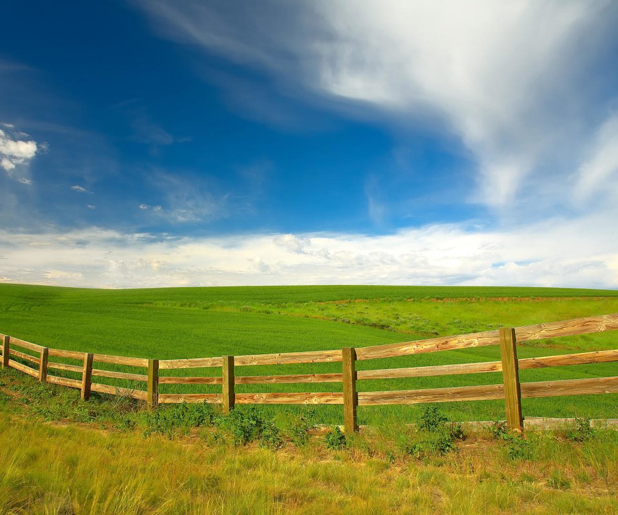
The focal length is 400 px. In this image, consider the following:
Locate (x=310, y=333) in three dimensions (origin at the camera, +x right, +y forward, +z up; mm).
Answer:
(118, 29703, -5605)

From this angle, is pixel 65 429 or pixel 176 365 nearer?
pixel 65 429

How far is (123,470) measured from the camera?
433cm

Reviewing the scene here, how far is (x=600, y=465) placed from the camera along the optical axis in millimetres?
4844

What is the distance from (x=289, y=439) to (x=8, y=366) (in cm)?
1424

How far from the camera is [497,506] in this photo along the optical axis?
4.05m

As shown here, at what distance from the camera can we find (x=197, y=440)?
7.24 metres

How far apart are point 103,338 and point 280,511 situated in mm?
23002

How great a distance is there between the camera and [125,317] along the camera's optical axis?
35969 millimetres

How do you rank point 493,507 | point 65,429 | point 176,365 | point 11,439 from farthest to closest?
point 176,365 > point 65,429 > point 11,439 > point 493,507

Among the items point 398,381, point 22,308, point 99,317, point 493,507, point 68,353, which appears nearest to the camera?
point 493,507

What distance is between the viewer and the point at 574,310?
46.5 metres

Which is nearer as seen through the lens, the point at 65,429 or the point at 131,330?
the point at 65,429

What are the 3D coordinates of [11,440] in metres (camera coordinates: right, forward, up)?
(-3.94, 5.36, -2.43)

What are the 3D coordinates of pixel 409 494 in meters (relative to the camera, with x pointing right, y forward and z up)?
(1.08, 4.33, -2.54)

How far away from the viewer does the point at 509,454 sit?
17.7 feet

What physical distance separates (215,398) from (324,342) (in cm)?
1756

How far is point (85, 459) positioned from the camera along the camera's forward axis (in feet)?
15.5

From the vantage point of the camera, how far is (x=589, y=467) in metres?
4.92

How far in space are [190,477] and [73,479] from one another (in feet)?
3.67

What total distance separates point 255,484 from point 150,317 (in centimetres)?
3497

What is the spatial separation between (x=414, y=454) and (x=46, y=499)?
15.0ft
